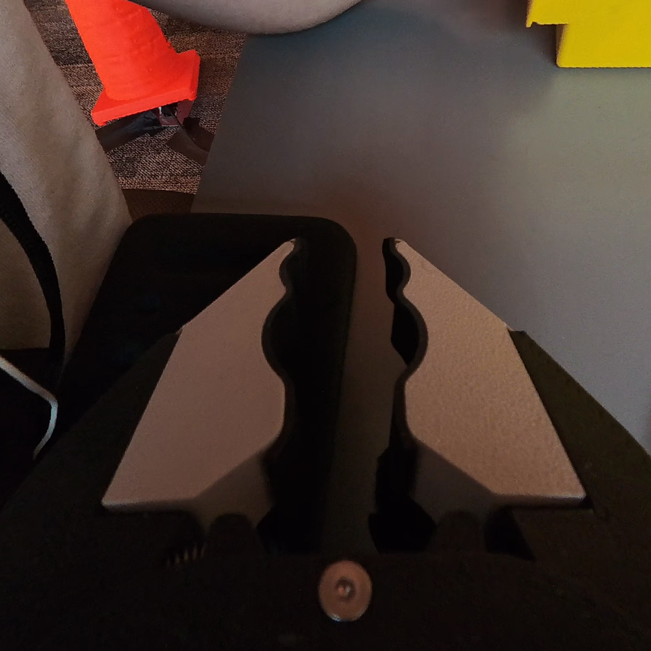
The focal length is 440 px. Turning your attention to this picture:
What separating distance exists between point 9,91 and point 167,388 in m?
0.119

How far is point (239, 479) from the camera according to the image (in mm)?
71

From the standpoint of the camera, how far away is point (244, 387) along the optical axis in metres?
0.084

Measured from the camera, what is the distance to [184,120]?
123.3 cm

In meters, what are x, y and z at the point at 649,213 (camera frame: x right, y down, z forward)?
(0.129, -0.045, 0.164)

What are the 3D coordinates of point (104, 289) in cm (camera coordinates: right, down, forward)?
(-8.6, -1.6, 17.9)

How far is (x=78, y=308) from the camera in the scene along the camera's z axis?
17.5cm

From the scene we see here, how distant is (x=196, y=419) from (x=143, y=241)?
129mm

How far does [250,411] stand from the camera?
80mm

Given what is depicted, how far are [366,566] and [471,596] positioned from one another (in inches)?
0.48

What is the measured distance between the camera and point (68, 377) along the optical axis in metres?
0.166

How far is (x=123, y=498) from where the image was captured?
6.9 centimetres

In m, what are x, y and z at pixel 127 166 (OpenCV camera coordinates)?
(-0.542, -0.449, 1.227)

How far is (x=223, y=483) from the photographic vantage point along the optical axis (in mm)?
69

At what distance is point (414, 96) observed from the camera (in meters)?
0.211
